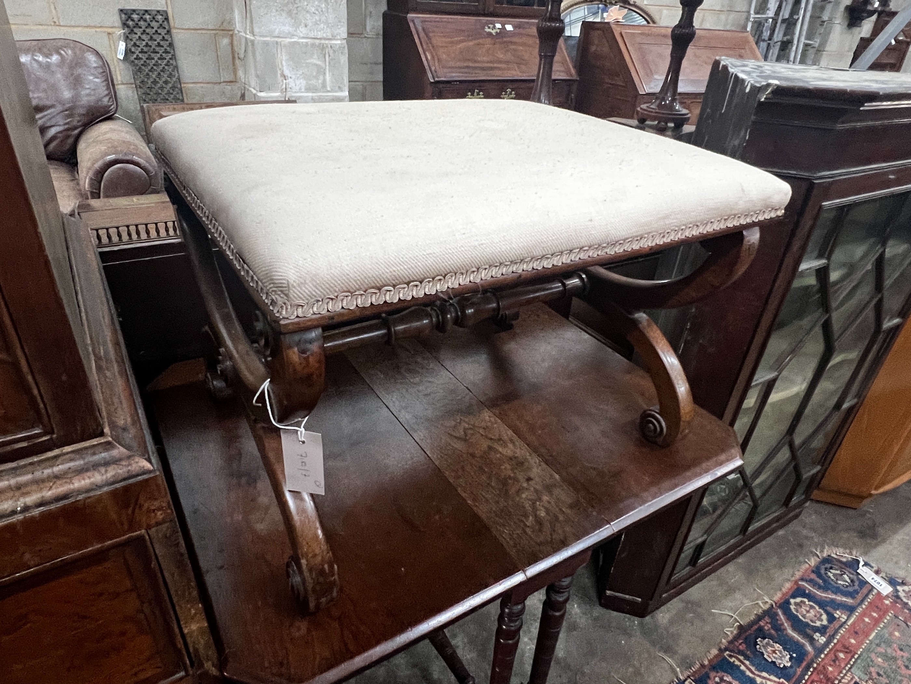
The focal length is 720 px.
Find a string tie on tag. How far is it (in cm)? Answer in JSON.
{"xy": [272, 417], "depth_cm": 55.1}
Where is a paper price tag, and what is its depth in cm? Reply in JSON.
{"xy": [303, 462], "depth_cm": 56.5}
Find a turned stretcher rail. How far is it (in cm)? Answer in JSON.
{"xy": [452, 315], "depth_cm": 69.0}
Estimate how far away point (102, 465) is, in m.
0.430
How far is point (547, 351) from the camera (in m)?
0.937
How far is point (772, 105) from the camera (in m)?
0.788
